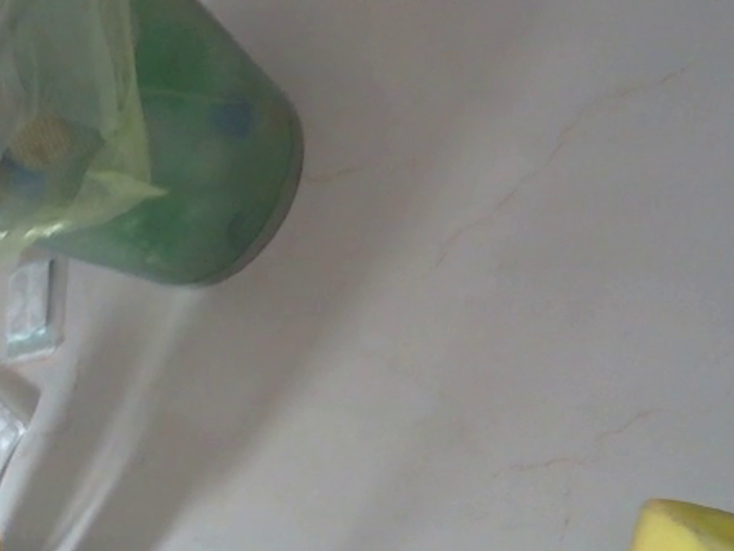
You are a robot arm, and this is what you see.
What distance separates point (429, 100) from the camera?
51.0 cm.

Locate the bin with one point.
(193, 152)

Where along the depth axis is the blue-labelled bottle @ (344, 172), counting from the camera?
I don't see any blue-labelled bottle in this image.

